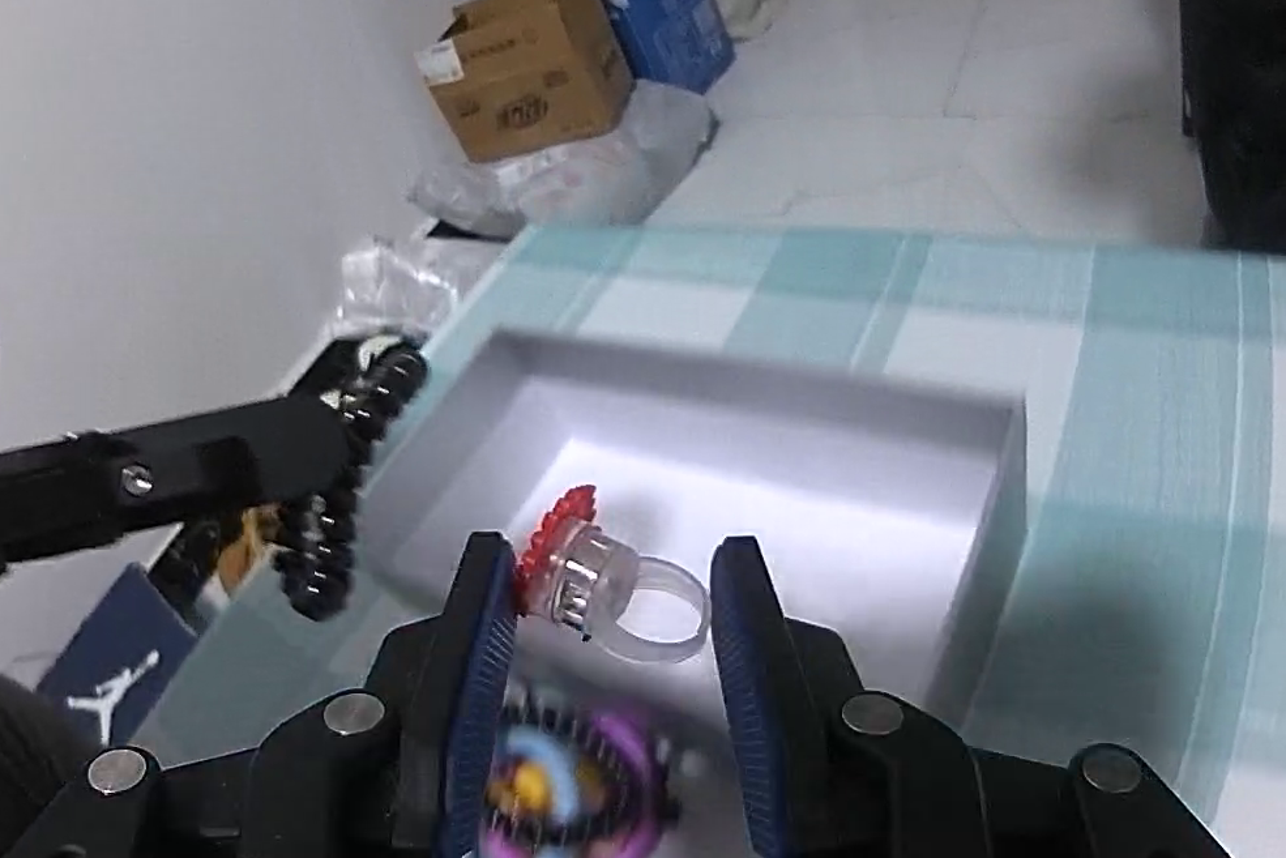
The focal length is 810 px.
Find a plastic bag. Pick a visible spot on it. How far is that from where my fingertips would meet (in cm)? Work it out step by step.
Where the fingertips would meet: at (621, 571), depth ≈ 12.9 cm
Plastic bag: at (599, 182), depth ≈ 113.1 cm
Ahead = object depth - fingertip depth = 113.1 - 12.9 = 100.2 cm
Right of the fingertips ≈ -2.3 cm
Down from the fingertips ≈ -27.4 cm
Straight-line distance = √(ahead² + right² + down²) = √(100.2² + (-2.3)² + (-27.4)²) = 103.9 cm
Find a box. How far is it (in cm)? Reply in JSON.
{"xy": [528, 69], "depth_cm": 112.7}
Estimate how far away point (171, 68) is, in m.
0.923
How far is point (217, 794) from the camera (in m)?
0.067
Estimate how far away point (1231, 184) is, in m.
0.365
